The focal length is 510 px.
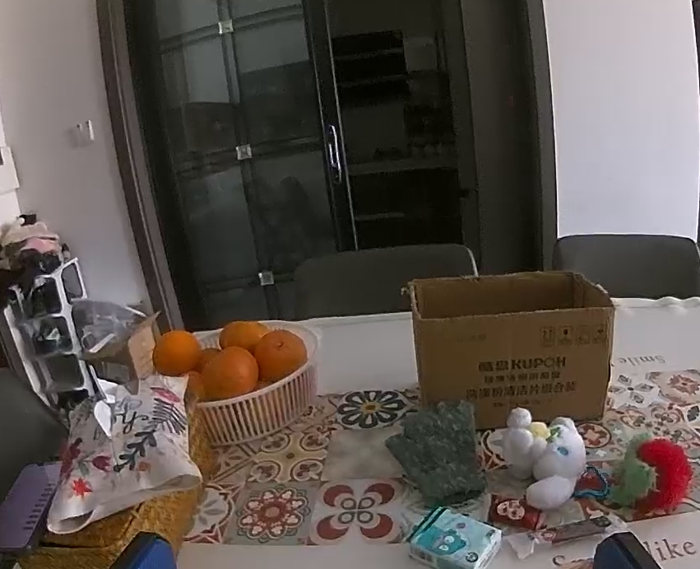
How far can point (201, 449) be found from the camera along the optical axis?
1.846 feet

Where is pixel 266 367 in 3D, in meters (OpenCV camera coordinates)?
(-0.107, 0.103, 0.633)

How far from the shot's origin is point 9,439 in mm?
726

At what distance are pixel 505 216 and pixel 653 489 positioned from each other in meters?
1.64

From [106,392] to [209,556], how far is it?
0.20 meters

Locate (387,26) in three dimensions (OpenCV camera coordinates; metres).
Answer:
(0.123, -1.010, 1.781)

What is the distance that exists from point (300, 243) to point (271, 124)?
46.8cm

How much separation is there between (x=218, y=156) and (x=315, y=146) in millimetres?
374

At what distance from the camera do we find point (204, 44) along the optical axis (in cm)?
171.7

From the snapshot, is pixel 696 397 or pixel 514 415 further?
pixel 696 397

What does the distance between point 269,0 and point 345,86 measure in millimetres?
465

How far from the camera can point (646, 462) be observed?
1.325 feet

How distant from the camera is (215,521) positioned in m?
0.49

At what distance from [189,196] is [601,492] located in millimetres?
1816

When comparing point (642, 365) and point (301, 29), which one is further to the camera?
point (301, 29)

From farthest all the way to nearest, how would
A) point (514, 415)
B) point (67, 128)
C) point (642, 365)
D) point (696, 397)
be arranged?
1. point (67, 128)
2. point (642, 365)
3. point (696, 397)
4. point (514, 415)

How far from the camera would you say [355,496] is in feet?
1.65

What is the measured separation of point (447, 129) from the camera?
1.99 meters

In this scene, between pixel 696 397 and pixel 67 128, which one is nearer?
pixel 696 397

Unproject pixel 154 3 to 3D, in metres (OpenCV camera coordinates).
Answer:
(-0.758, -1.133, 1.658)

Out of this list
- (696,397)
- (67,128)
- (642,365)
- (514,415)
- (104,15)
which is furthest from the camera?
(67,128)

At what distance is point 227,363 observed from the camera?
0.61m

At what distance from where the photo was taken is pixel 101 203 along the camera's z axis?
1836 millimetres
